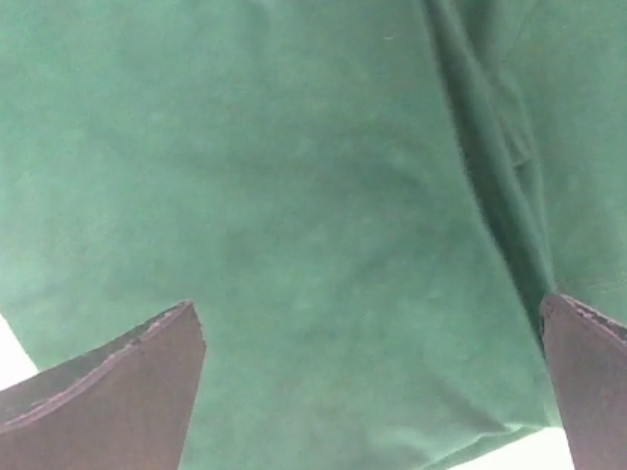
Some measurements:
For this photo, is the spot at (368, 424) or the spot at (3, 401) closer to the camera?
The spot at (3, 401), by the look of it.

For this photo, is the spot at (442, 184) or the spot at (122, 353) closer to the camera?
The spot at (122, 353), by the look of it.

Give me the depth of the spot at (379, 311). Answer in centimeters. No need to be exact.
Somewhere near 24 centimeters.

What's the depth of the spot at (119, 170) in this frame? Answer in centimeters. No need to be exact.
It's 24 centimeters away.

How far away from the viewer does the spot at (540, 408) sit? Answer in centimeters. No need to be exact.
Its depth is about 24 centimeters.

